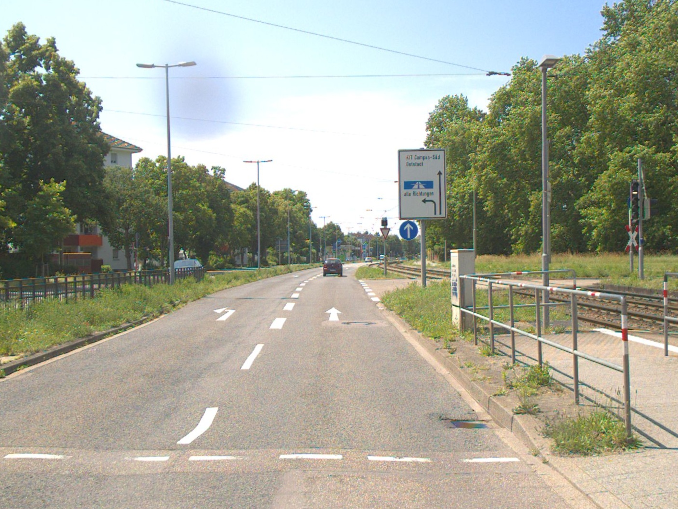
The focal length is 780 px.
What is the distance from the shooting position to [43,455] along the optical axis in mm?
5998

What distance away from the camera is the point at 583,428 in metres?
6.22

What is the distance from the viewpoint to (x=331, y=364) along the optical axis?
1121cm

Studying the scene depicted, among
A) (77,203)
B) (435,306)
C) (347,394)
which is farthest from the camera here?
(77,203)

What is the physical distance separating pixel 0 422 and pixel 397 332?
31.1 ft

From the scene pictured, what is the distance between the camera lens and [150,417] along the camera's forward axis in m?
7.52

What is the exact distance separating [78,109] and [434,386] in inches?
2219

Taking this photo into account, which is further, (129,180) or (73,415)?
(129,180)

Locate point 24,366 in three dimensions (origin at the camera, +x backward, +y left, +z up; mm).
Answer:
(-10621, 4305, -1470)

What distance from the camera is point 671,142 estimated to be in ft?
236

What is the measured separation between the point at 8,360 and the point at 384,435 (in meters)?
6.14

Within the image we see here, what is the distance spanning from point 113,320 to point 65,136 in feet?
143

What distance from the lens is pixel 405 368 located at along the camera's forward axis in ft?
35.5

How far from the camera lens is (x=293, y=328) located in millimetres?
16597

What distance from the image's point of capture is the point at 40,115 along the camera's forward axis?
55.6 m

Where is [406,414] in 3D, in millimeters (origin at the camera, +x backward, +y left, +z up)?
(-7816, -679, -1533)

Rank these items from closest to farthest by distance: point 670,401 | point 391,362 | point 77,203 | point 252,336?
point 670,401
point 391,362
point 252,336
point 77,203

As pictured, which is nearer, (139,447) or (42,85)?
(139,447)

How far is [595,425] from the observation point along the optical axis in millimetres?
6264

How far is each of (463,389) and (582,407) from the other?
9.44 ft

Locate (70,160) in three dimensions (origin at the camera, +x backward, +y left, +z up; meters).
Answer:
(-54.70, 18.95, 6.30)

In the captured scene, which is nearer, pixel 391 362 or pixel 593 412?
pixel 593 412

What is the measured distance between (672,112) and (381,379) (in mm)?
70284
